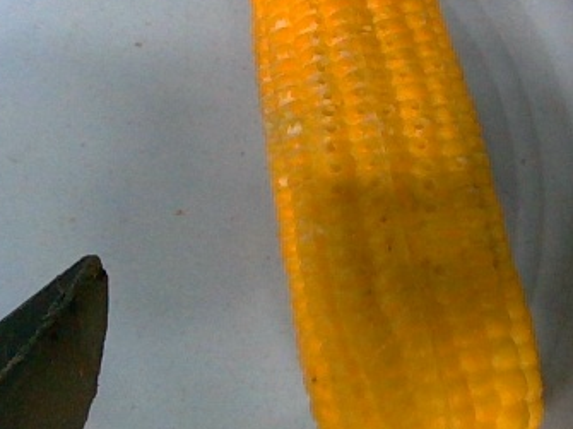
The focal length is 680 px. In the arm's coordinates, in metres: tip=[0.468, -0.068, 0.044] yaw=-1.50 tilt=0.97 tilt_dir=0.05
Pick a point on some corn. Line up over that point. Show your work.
Corn: pixel (419, 359)
Spot straight below the gripper: (366, 310)
Error right in the image ≈ 0.009 m
Error up in the image ≈ -0.009 m
Image right, in the arm's axes = (cos(yaw), sin(yaw)) = (cos(-1.50), sin(-1.50)) = (0.071, -0.997)
Image up, in the arm's axes = (-sin(yaw), cos(yaw)) = (0.997, 0.071)
Move = error right × image right + error up × image up = 0.009 × (0.071, -0.997) + (-0.009) × (0.997, 0.071) = (-0.008, -0.010) m
New position = tip + move = (0.468, -0.068) + (-0.008, -0.010) = (0.460, -0.078) m
Length of the move = √((-0.008)² + (-0.010)²) = 0.013 m
Lined up before the move (within 0.02 m)? 0.013 < 0.02, so yes
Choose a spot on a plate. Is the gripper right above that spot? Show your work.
Plate: pixel (19, 94)
Spot straight below the gripper: (366, 310)
Error right in the image ≈ -0.093 m
Error up in the image ≈ 0.062 m
Image right, in the arm's axes = (cos(yaw), sin(yaw)) = (cos(-1.50), sin(-1.50)) = (0.071, -0.997)
Image up, in the arm's axes = (-sin(yaw), cos(yaw)) = (0.997, 0.071)
Move = error right × image right + error up × image up = -0.093 × (0.071, -0.997) + 0.062 × (0.997, 0.071) = (0.055, 0.097) m
New position = tip + move = (0.468, -0.068) + (0.055, 0.097) = (0.523, 0.029) m
Length of the move = √(0.055² + 0.097²) = 0.112 m
Lined up (within 0.02 m)? 0.112 ≥ 0.02, so no
